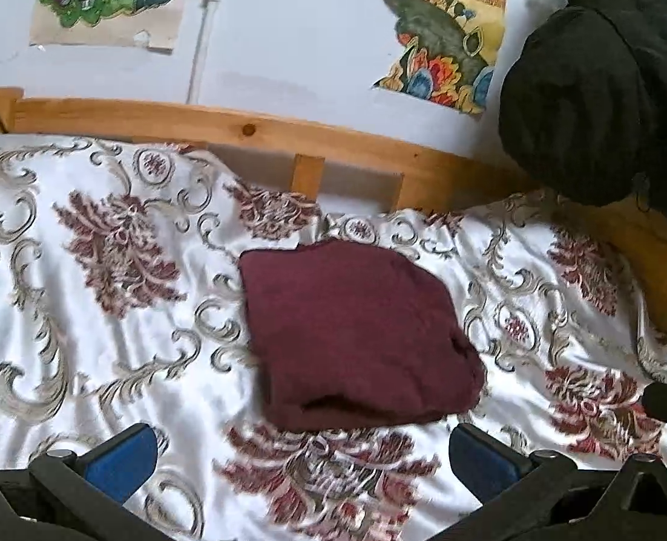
which farther the surface at [31, 362] or the surface at [397, 14]:
The surface at [397, 14].
the surface at [589, 324] range from camera:
560 mm.
the surface at [214, 73] camera range:
677 mm.
distance the surface at [589, 324] to the surface at [397, 14]:
595 mm.
the surface at [178, 365] vs the surface at [6, 419] closest:
The surface at [6, 419].
the surface at [64, 341] depth (from camera):
310 mm.
